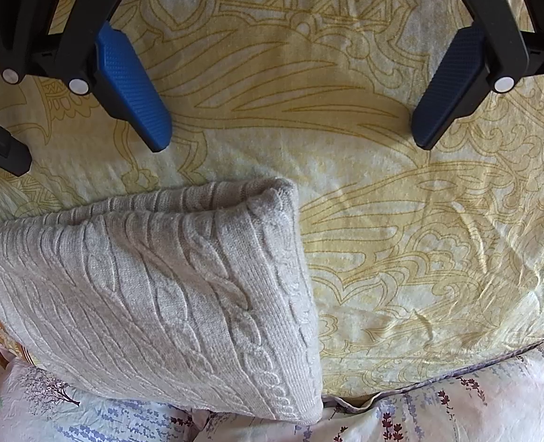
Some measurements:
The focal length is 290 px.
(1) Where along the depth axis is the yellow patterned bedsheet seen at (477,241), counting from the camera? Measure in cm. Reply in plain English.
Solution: About 13.8 cm from the camera.
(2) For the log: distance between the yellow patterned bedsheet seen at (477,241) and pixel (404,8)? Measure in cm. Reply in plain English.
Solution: roughly 13.1 cm
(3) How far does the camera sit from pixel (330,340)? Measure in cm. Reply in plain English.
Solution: I'd say 19.3 cm.
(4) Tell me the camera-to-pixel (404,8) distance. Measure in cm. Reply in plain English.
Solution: Depth: 8.0 cm.
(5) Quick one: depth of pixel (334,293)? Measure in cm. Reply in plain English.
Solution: I'd estimate 16.3 cm.
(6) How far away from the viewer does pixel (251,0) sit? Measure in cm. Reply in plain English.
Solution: Roughly 8.2 cm.
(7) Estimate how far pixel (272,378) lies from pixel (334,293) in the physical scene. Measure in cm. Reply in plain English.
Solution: 6.2 cm or so.
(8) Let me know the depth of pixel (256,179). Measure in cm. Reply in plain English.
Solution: Approximately 11.7 cm.
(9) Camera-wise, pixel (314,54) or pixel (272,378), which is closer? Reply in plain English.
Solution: The closer one is pixel (314,54).
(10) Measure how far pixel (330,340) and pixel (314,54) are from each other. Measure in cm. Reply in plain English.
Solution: Best guess: 18.0 cm.
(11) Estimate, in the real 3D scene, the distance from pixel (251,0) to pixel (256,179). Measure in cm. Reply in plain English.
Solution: 7.2 cm or so.
